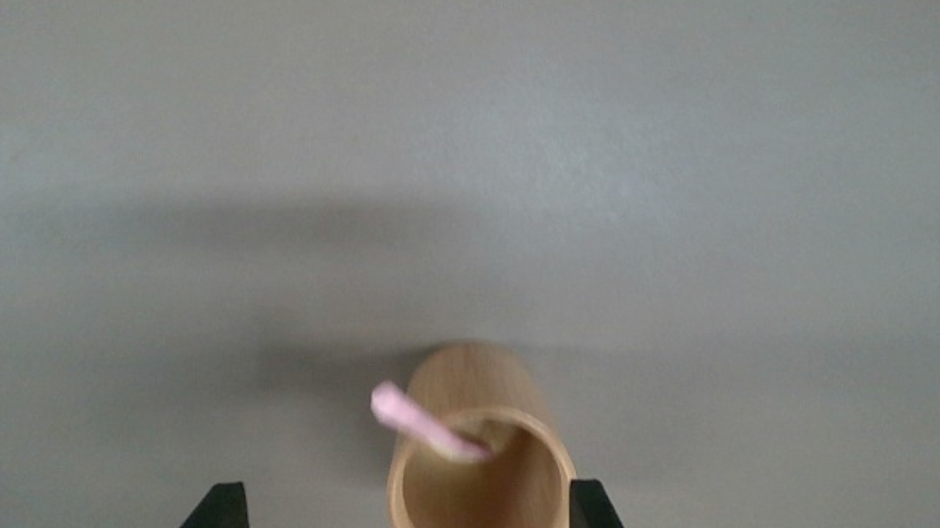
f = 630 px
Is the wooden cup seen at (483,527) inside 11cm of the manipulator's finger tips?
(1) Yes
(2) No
(2)

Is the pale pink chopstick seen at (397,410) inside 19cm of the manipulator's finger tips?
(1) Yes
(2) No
(1)

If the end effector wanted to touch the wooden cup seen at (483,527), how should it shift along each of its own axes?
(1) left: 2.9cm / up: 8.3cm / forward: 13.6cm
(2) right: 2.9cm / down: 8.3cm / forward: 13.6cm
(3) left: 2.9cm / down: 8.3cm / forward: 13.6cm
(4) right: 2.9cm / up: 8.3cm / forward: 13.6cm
(2)

